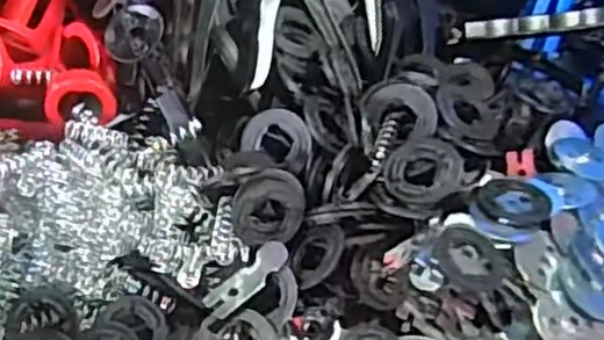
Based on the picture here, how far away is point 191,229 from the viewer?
1.602ft

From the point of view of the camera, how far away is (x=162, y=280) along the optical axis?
0.475 meters

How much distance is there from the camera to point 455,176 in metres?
0.509

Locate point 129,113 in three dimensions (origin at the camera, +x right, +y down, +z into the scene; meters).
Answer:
(-0.131, -0.044, 0.561)

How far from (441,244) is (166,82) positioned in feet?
0.723

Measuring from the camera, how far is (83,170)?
0.491m

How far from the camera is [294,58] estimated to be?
0.569 metres

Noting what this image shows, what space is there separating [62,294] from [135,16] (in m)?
0.204

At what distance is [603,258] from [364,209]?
17.9cm

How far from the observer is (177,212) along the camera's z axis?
48.7 centimetres

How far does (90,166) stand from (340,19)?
234 millimetres

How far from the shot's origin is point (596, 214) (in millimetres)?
596

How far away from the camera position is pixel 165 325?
0.469m

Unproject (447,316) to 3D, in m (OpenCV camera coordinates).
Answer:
(0.095, 0.100, 0.540)

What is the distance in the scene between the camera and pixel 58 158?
0.499 m

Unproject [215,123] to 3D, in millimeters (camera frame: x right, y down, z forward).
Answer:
(-71, -38, 609)

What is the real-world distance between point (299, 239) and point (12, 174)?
0.198 metres

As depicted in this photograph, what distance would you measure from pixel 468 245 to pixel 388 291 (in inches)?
2.44
